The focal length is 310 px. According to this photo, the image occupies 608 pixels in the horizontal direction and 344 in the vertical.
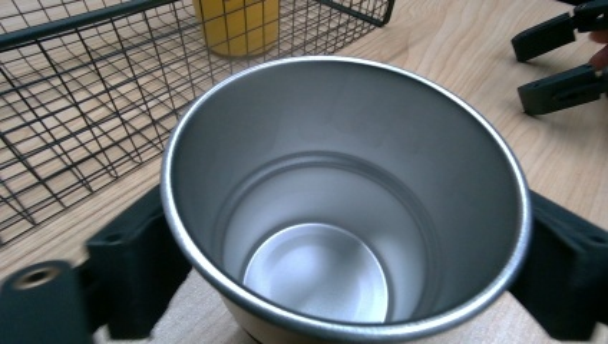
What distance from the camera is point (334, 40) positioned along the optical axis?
27.4cm

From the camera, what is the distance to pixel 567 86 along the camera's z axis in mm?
195

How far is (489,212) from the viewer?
0.068 m

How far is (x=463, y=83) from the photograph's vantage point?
24.4 centimetres

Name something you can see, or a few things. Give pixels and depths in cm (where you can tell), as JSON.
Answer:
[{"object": "empty steel cup", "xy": [344, 199], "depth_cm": 12.4}, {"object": "black wire basket", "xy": [70, 108]}, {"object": "orange band", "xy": [237, 25]}]

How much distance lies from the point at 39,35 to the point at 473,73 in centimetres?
27.6

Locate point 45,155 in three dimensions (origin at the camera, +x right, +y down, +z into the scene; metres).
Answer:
(-0.143, -0.009, 0.170)

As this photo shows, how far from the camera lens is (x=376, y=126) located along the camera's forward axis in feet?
0.344

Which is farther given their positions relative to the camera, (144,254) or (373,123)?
(373,123)

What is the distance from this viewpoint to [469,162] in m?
0.083

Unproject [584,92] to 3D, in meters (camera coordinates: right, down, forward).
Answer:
(0.175, -0.050, 0.193)

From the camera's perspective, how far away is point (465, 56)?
27.2cm

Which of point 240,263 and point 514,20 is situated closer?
point 240,263

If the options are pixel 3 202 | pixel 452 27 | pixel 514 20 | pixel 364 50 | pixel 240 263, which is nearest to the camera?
pixel 240 263

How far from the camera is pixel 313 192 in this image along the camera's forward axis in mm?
123

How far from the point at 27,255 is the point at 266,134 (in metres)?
0.122

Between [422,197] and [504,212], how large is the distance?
0.126 feet

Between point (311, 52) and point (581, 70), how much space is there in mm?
181
